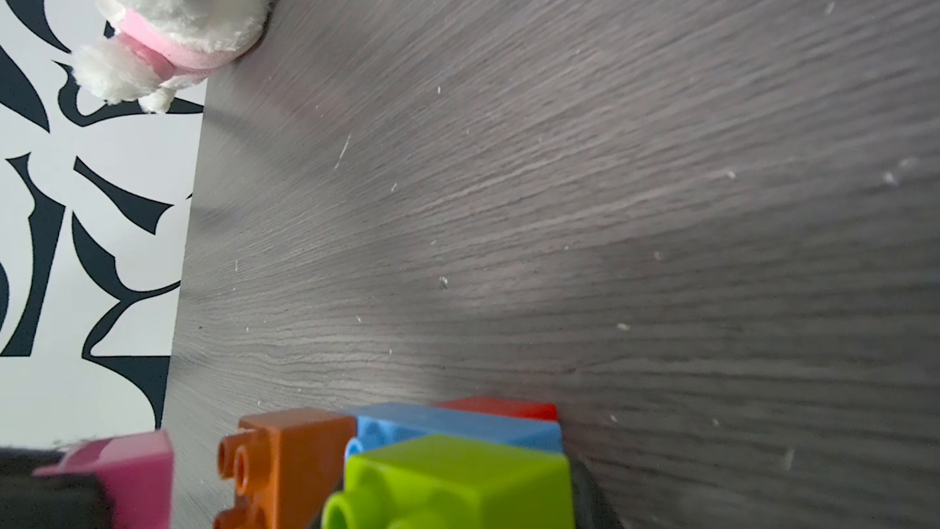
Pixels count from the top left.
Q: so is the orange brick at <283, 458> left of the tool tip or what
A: yes
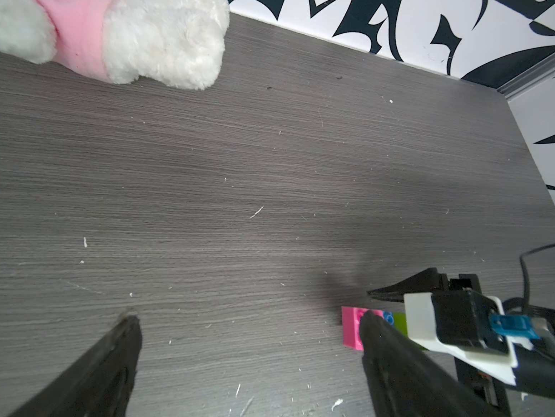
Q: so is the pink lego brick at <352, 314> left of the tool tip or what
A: no
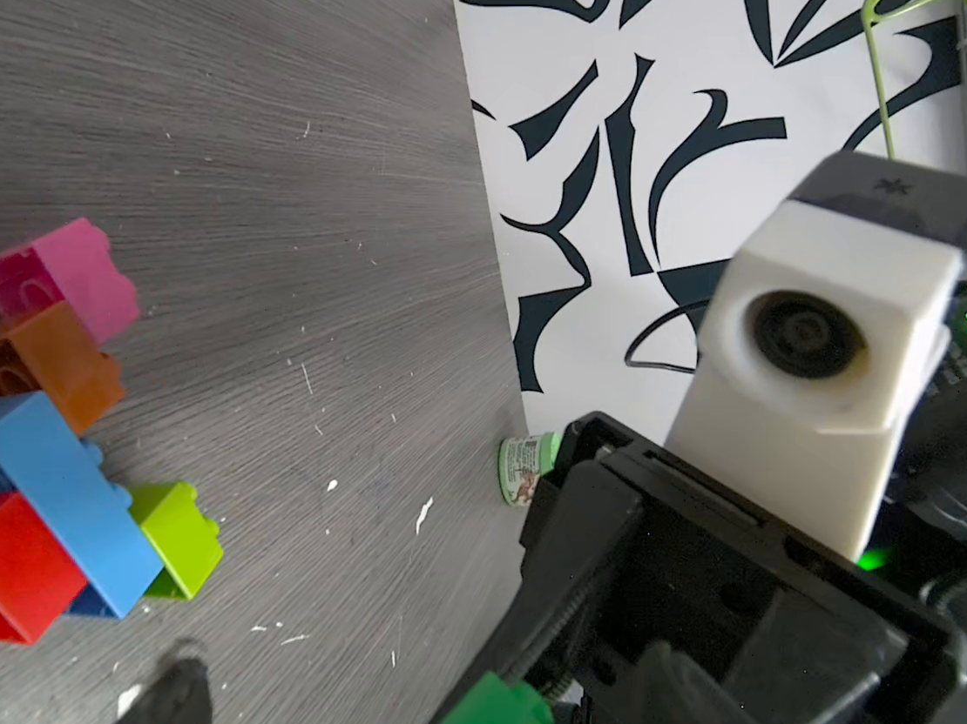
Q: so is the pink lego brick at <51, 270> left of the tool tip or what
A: yes
